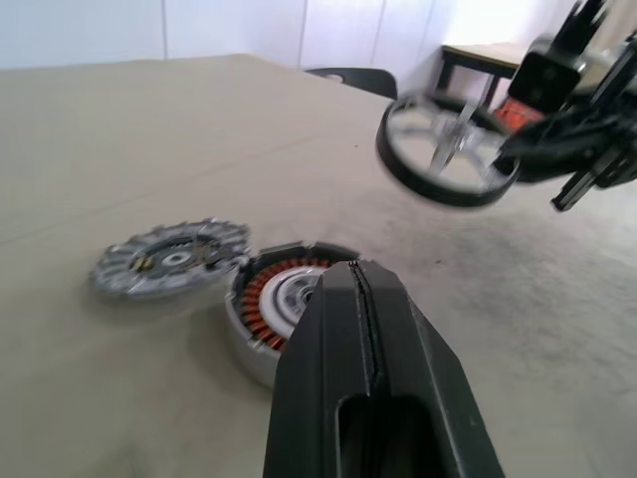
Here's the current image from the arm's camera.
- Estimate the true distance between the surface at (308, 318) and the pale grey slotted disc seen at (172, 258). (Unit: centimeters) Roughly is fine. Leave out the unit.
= 16
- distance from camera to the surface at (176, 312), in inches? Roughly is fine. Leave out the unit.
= 8
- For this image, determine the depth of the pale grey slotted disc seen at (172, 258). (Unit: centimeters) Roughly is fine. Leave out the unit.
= 21
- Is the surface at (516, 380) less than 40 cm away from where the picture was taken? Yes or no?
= Yes.
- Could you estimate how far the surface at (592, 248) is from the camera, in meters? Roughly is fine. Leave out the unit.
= 0.31
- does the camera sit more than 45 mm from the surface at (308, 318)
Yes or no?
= Yes.
